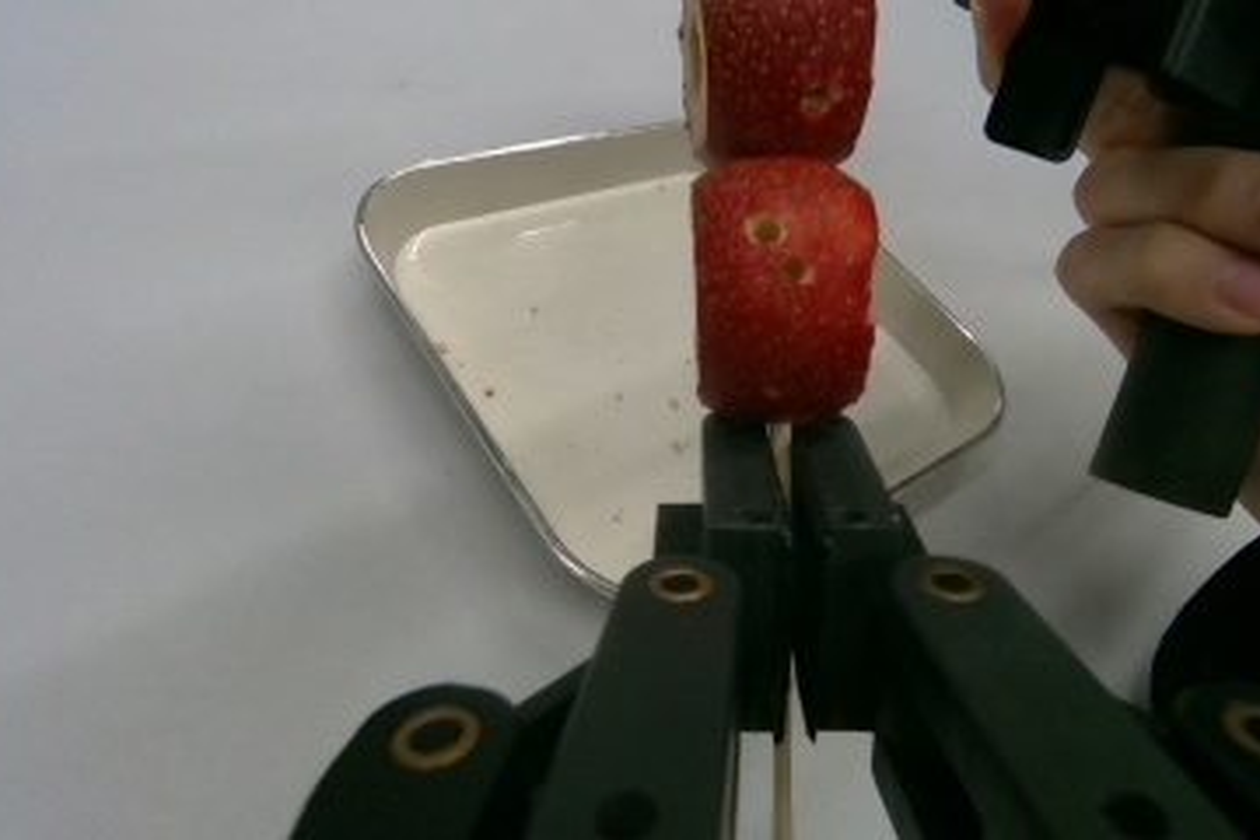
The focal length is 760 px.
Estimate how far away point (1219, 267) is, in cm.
11.8
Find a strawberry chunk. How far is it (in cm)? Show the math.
Position in the image: (782, 211)
Opposite edges: (785, 159), (785, 418)
Span in the image = 418 - 159 = 259 px
Real span ≈ 3.1 cm
Distance from the camera = focal length × real span / span in the image = 760 × 3.1 / 259 = 9.1 cm
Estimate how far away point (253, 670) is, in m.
0.144
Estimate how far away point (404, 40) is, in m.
0.285
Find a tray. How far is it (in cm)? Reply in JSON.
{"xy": [526, 239], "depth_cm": 23.3}
